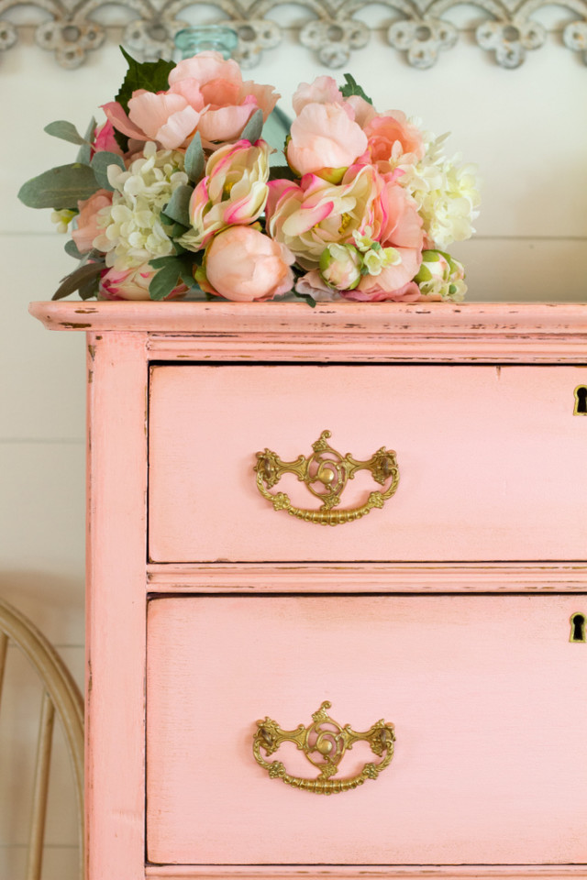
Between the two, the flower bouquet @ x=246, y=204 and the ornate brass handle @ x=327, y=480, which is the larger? the flower bouquet
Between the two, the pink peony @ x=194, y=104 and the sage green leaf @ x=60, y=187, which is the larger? the pink peony
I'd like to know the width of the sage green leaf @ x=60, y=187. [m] 0.033 meters
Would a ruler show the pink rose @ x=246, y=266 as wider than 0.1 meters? no
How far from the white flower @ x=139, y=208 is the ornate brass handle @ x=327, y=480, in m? 0.250 meters
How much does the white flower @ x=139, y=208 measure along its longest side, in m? 0.097 meters
